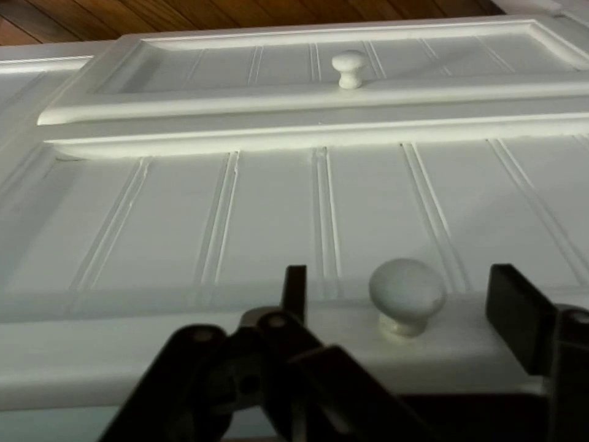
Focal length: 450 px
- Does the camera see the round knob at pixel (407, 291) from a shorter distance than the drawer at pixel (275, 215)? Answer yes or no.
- yes
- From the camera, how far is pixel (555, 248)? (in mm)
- 207 millimetres
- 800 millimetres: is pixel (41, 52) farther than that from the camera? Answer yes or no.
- no
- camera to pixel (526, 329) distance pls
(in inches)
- 5.5 inches
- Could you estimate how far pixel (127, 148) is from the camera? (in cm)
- 31.5 centimetres
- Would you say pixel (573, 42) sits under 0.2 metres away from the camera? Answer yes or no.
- no
